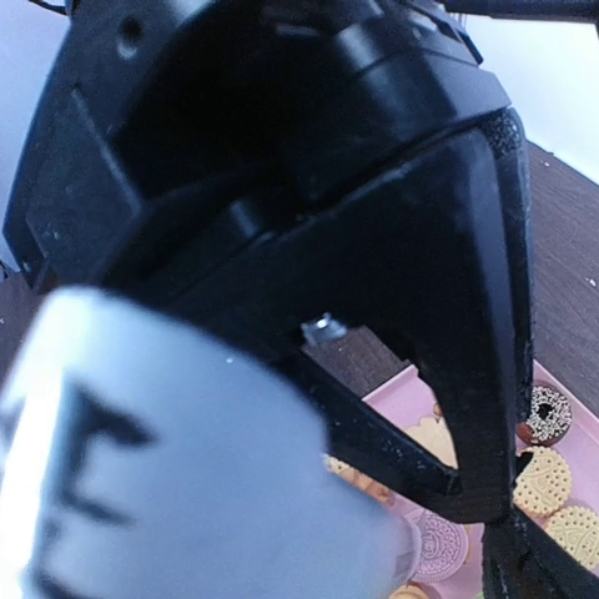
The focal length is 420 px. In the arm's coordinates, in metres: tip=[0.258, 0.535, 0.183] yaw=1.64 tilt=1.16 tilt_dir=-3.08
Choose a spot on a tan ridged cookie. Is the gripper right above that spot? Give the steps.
Tan ridged cookie: pixel (575, 529)
Where the gripper would land: (354, 578)
Error right in the picture ≈ 0.139 m
Error up in the picture ≈ 0.014 m
Picture right, in the arm's axes = (cos(yaw), sin(yaw)) = (cos(1.64), sin(1.64)) = (-0.069, 0.998)
Picture up, in the arm's axes = (-sin(yaw), cos(yaw)) = (-0.998, -0.069)
Move = error right · picture right + error up · picture up = 0.139 · (-0.069, 0.998) + 0.014 · (-0.998, -0.069) = (-0.024, 0.138) m
Goal = tip + move = (0.258, 0.535) + (-0.024, 0.138) = (0.234, 0.673) m
Distance to move = √((-0.024)² + 0.138²) = 0.140 m
Lined up (within 0.02 m)? 0.140 ≥ 0.02, so no
